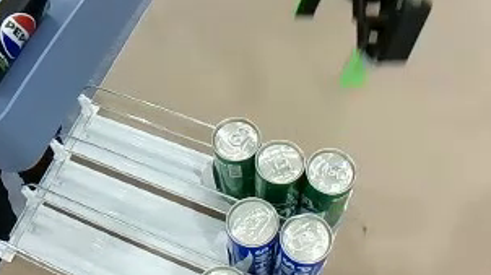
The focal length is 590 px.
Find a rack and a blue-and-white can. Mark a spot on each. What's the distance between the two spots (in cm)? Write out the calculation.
Rack: at (122, 218), depth ≈ 72.8 cm
Blue-and-white can: at (308, 236), depth ≈ 55.7 cm
Difference across the image ≈ 20.0 cm
Depth difference = 72.8 - 55.7 = 17.1 cm
Distance = sqrt(difference across the image^2 + depth difference^2) = sqrt(20.0^2 + 17.1^2) = 26.3 cm
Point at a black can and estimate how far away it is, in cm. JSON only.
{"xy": [15, 20], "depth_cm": 55.9}
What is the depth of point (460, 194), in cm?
71.2
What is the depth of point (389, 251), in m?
0.690
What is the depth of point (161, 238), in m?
0.713
